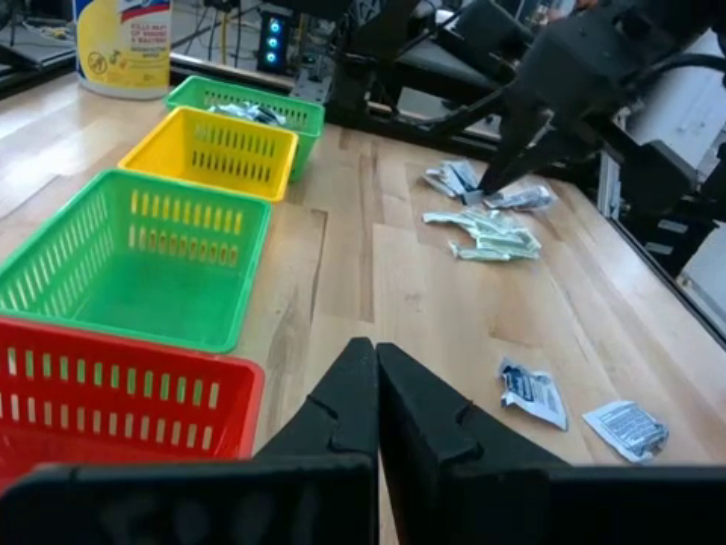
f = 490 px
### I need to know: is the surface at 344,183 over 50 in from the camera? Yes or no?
No

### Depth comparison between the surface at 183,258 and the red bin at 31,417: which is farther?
surface at 183,258

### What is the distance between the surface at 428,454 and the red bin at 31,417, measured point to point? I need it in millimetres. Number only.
239

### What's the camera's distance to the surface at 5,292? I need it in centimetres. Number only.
23.5

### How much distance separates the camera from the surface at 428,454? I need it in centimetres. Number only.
6.6

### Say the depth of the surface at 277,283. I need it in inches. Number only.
16.0

